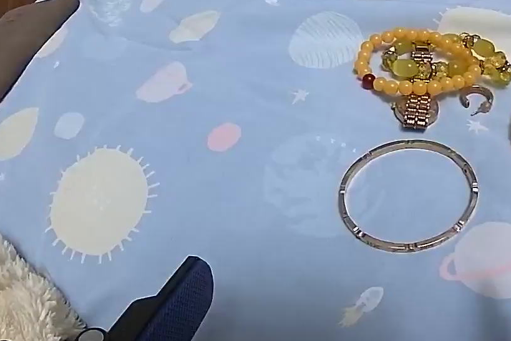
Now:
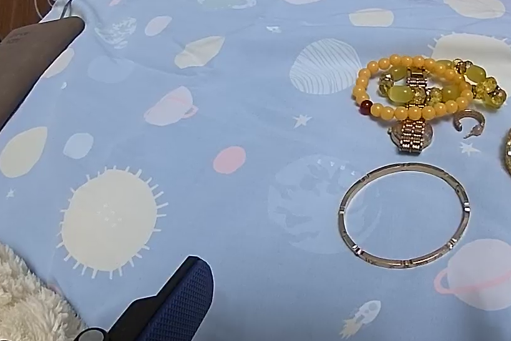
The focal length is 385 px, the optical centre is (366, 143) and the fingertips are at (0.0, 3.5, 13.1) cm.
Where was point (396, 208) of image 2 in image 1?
[401, 188]
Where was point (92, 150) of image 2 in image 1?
[82, 130]
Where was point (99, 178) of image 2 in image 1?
[89, 158]
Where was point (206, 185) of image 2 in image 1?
[199, 163]
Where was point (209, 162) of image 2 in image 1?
[202, 139]
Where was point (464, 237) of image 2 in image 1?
[472, 219]
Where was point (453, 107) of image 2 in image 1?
[460, 82]
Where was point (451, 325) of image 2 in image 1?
[458, 313]
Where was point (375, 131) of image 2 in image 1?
[378, 106]
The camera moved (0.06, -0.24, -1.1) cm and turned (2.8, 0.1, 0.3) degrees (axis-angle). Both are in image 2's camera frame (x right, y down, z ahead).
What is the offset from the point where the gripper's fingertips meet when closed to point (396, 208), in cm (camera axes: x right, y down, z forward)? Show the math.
Match in image 1: (401, 188)
Lens distortion: small
Without the rotation = (401, 188) rotated by (-2.8, -0.1, -0.3) degrees = (401, 207)
Disparity in x = 401 - 396 = 5 px, too small to triangulate
Depth by eye: about 17.9 cm
Right of the camera = (x - centre x) * depth / focal length = (396 - 366) * 17.9 / 385 = 1.4 cm
Down from the camera = (y - centre y) * depth / focal length = (208 - 143) * 17.9 / 385 = 3.0 cm
From the fingertips = (right, down, depth) - fingertips = (1.4, 3.0, 17.9) - (0.0, 3.5, 13.1) = (1.4, -0.5, 4.8) cm
Would the fingertips close on that exact spot? no
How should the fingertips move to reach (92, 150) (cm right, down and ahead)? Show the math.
Match in image 1: (82, 130)
Lens distortion: too large to triangulate
Depth by eye: about 20.5 cm
Right of the camera: about -17.9 cm
Down from the camera: about 0.5 cm
From the fingertips = (right, down, depth) - fingertips = (-17.9, 0.5, 20.5) - (0.0, 3.5, 13.1) = (-17.9, -3.0, 7.4) cm
Would the fingertips close on that exact spot? no
